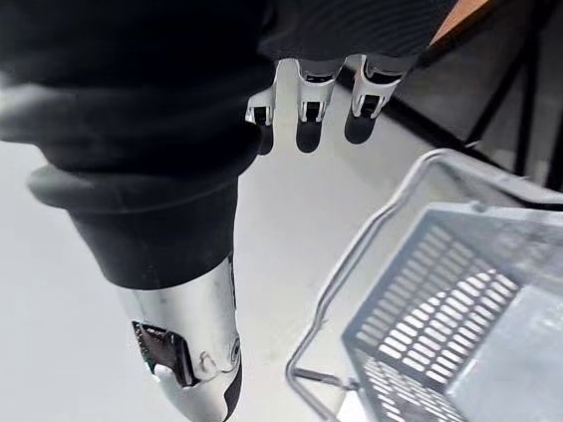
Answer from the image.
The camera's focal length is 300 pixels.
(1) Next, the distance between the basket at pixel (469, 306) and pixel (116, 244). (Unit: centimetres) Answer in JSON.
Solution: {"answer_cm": 49.3}
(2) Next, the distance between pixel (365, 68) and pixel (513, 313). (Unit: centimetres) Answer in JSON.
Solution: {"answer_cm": 44.3}
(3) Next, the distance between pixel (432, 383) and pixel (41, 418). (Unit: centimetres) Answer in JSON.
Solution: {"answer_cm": 70.7}
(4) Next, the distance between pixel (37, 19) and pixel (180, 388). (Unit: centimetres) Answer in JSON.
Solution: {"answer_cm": 9.0}
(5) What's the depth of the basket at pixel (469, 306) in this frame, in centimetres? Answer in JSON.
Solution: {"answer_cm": 43.5}
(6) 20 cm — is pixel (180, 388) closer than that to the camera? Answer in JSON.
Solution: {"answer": true}
